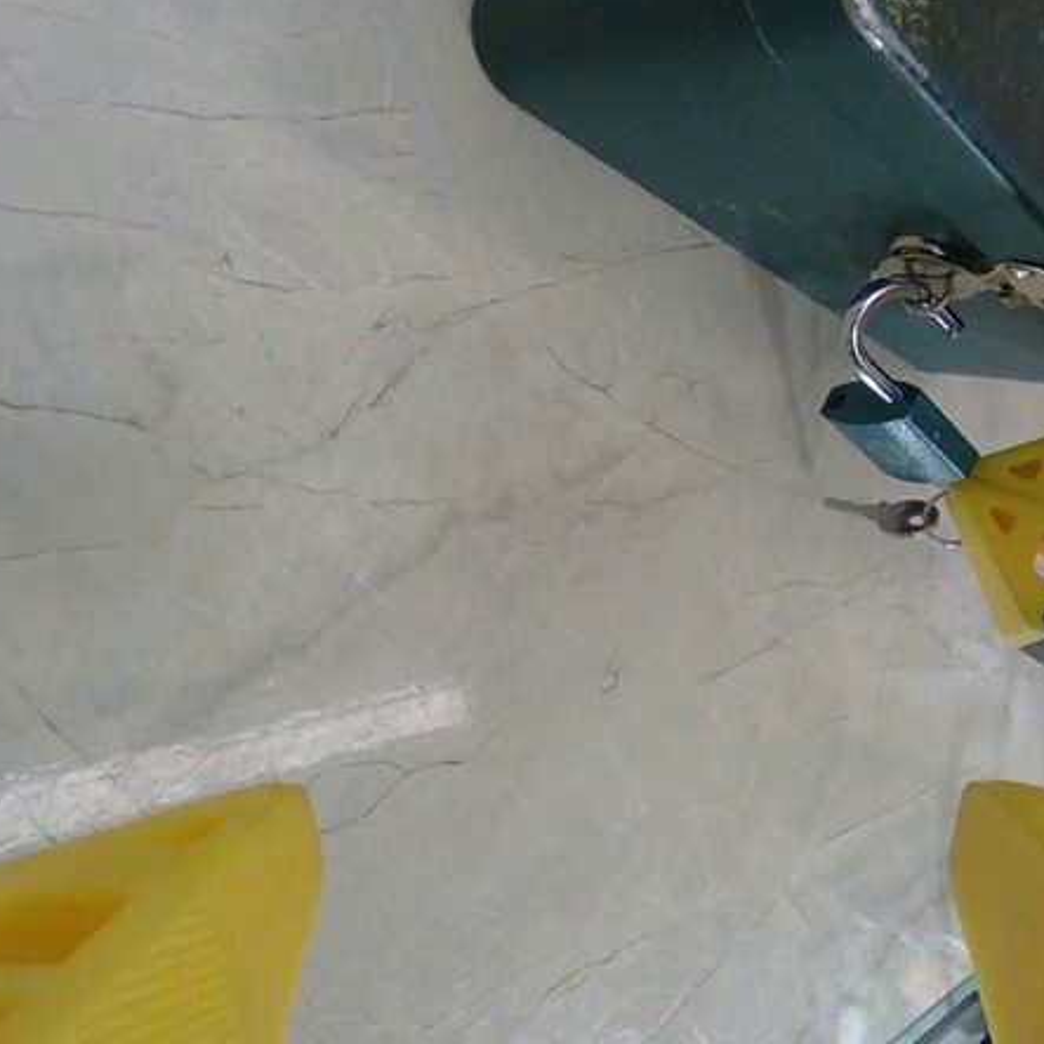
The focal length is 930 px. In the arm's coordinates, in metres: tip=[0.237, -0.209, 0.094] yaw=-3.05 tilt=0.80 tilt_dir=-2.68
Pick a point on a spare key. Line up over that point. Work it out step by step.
Spare key: pixel (891, 514)
Spot straight below the gripper: (297, 638)
Error right in the picture ≈ 0.171 m
Error up in the picture ≈ -0.007 m, ignoring height (the point only appears above the landing spot because of the viewpoint)
Picture right, in the arm's axes = (cos(yaw), sin(yaw)) = (cos(-3.05), sin(-3.05)) = (-0.996, -0.091)
Picture up, in the arm's axes = (-sin(yaw), cos(yaw)) = (0.091, -0.996)
Move = error right * picture right + error up * picture up = 0.171 * (-0.996, -0.091) + (-0.007) * (0.091, -0.996) = (-0.171, -0.009) m
Target = tip + move = (0.237, -0.209) + (-0.171, -0.009) = (0.066, -0.218) m
Distance to move = sqrt((-0.171)^2 + (-0.009)^2) = 0.171 m
Lined up already (within 0.02 m)? 0.171 >= 0.02, so no
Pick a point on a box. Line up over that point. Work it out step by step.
Box: pixel (830, 102)
Spot straight below the gripper: (297, 638)
Error right in the picture ≈ 0.048 m
Error up in the picture ≈ 0.078 m
Picture right, in the arm's axes = (cos(yaw), sin(yaw)) = (cos(-3.05), sin(-3.05)) = (-0.996, -0.091)
Picture up, in the arm's axes = (-sin(yaw), cos(yaw)) = (0.091, -0.996)
Move = error right * picture right + error up * picture up = 0.048 * (-0.996, -0.091) + 0.078 * (0.091, -0.996) = (-0.041, -0.082) m
Target = tip + move = (0.237, -0.209) + (-0.041, -0.082) = (0.196, -0.291) m
Distance to move = sqrt((-0.041)^2 + (-0.082)^2) = 0.092 m
Lined up already (within 0.02 m)? 0.092 >= 0.02, so no
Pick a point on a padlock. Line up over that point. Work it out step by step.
Padlock: pixel (889, 423)
Spot straight below the gripper: (297, 638)
Error right in the picture ≈ 0.107 m
Error up in the picture ≈ 0.028 m
Picture right, in the arm's axes = (cos(yaw), sin(yaw)) = (cos(-3.05), sin(-3.05)) = (-0.996, -0.091)
Picture up, in the arm's axes = (-sin(yaw), cos(yaw)) = (0.091, -0.996)
Move = error right * picture right + error up * picture up = 0.107 * (-0.996, -0.091) + 0.028 * (0.091, -0.996) = (-0.104, -0.038) m
Target = tip + move = (0.237, -0.209) + (-0.104, -0.038) = (0.133, -0.247) m
Distance to move = sqrt((-0.104)^2 + (-0.038)^2) = 0.111 m
Lined up already (within 0.02 m)? 0.111 >= 0.02, so no
